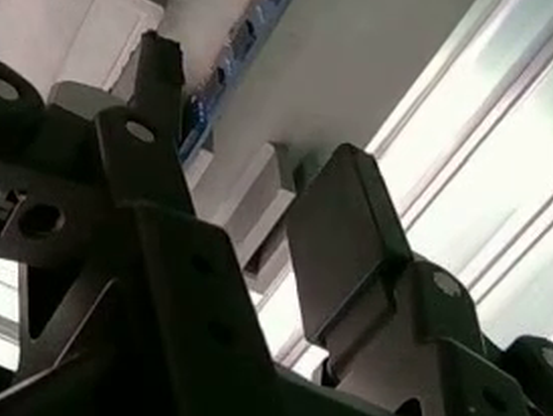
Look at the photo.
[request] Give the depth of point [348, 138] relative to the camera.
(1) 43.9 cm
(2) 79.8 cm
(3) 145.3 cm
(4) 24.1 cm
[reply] 4
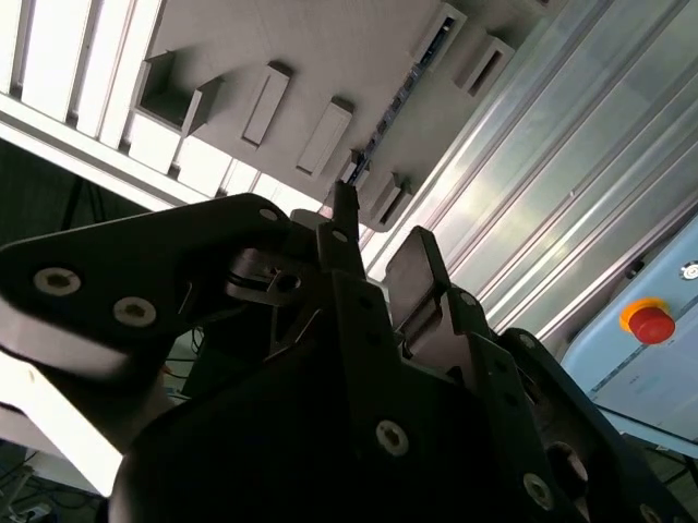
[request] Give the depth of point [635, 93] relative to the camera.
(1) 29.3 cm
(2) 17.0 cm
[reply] 1
